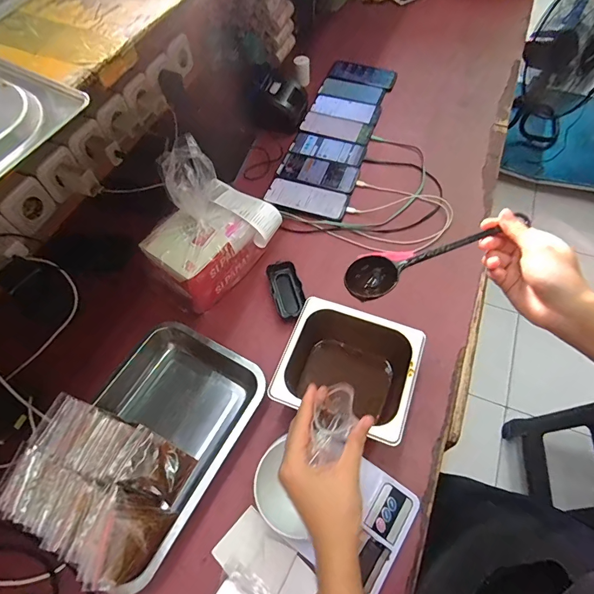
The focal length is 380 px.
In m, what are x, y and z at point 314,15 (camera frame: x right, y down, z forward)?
(0.050, -0.804, 1.091)

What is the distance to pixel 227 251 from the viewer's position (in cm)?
59.2

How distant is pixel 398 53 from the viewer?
40.19 inches

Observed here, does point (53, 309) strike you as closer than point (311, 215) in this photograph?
Yes

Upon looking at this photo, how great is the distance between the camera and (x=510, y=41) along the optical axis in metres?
1.03

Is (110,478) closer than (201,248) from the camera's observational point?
Yes

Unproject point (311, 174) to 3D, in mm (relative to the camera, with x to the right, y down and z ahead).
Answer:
(31, -264, 821)

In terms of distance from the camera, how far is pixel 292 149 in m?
0.86

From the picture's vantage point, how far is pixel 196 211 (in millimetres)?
583

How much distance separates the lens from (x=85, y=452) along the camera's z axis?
0.50 metres

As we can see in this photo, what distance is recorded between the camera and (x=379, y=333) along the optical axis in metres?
0.54

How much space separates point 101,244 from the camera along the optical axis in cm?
76.6

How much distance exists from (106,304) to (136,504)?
0.34 m

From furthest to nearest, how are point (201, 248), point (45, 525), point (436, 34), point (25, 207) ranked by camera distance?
point (436, 34), point (25, 207), point (201, 248), point (45, 525)

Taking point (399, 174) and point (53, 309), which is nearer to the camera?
point (53, 309)

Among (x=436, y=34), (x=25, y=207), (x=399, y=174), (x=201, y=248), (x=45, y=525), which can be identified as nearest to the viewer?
(x=45, y=525)

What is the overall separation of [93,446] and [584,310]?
22.81 inches

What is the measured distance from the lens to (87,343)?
62.7 centimetres

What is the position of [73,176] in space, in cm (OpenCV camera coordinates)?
(-41.1, -22.2, 70.4)

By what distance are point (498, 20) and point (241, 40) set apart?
0.72 meters

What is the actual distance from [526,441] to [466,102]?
935mm

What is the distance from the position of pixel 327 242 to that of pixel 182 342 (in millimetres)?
326

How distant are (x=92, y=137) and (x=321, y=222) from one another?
459 mm
